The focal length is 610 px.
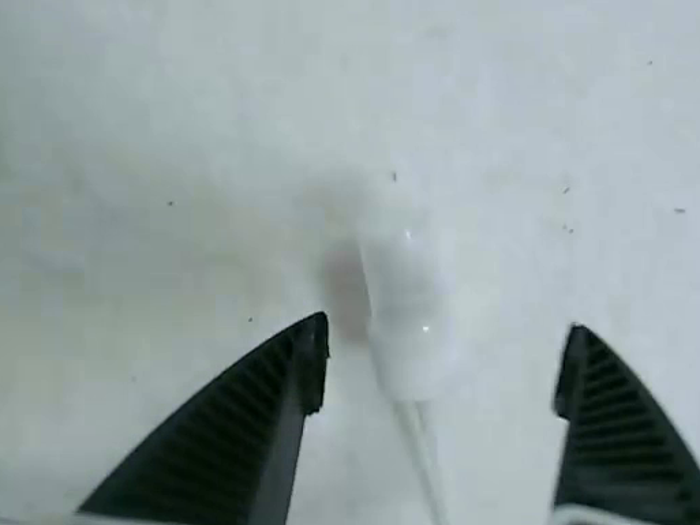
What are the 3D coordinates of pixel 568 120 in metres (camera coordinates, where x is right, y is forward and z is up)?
(0.060, 0.166, 0.039)

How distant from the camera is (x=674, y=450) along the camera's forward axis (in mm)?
91

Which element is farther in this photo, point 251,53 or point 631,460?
point 251,53

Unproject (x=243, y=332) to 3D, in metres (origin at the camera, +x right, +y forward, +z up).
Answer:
(-0.029, 0.172, -0.019)

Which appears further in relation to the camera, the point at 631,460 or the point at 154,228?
the point at 154,228

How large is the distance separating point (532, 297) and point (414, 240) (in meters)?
0.038

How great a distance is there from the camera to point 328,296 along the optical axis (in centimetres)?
17.1

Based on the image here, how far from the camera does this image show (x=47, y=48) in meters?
0.160

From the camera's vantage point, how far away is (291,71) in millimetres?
162

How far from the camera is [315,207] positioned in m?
0.167

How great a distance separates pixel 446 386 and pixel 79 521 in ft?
0.379

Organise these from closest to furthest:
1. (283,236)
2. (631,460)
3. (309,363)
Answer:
(631,460) < (309,363) < (283,236)

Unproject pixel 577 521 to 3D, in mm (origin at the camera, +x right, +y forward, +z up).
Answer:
(29, 77, -33)

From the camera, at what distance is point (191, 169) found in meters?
0.165

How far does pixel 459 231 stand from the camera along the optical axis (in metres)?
0.169

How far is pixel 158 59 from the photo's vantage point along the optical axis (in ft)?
0.527

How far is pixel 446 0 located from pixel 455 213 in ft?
0.182

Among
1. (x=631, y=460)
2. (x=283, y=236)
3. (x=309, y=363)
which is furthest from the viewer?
(x=283, y=236)

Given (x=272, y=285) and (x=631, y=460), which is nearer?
(x=631, y=460)

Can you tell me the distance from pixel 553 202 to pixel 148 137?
0.361 feet

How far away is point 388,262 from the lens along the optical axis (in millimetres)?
170

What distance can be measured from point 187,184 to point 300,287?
4.0 centimetres

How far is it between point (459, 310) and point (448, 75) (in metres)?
0.064
